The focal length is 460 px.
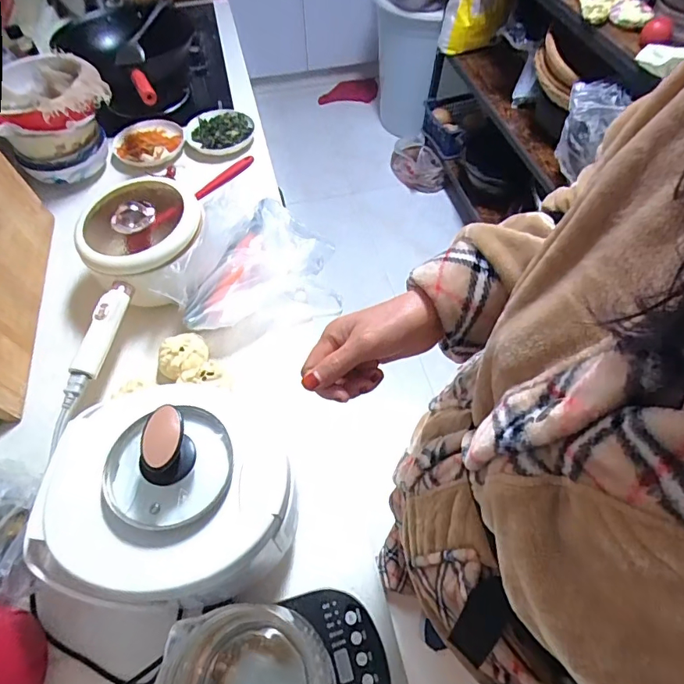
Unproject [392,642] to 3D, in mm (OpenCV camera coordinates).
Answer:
(63, 379, 592)

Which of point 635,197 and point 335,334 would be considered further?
point 335,334

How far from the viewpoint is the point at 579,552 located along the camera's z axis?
24.6 cm

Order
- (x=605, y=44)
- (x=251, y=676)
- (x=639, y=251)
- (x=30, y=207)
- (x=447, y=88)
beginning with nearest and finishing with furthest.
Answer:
(x=639, y=251) → (x=251, y=676) → (x=30, y=207) → (x=605, y=44) → (x=447, y=88)

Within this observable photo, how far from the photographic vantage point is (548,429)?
244 mm

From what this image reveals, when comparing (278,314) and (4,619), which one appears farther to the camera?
(278,314)

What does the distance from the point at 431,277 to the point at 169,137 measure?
39.43 inches

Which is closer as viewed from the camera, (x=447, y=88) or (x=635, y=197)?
(x=635, y=197)

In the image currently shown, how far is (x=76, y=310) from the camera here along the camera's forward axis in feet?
2.815

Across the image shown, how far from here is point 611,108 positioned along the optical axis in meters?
1.171

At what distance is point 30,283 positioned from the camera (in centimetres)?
87.4

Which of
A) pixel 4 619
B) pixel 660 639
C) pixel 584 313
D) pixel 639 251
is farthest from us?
pixel 4 619

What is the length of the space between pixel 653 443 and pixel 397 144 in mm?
2265

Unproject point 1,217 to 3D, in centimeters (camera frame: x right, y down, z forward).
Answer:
(-62.3, -22.9, 84.2)

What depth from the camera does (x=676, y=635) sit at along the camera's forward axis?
0.200 metres

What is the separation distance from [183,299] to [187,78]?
0.791 metres

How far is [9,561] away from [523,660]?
614mm

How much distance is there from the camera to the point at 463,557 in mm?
401

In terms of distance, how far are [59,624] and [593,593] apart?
0.654m

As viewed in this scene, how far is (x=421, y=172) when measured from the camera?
6.939ft

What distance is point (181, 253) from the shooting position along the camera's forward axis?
792mm

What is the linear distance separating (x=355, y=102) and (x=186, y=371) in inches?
87.86

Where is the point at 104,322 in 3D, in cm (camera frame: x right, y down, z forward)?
(-38.3, -3.1, 74.4)
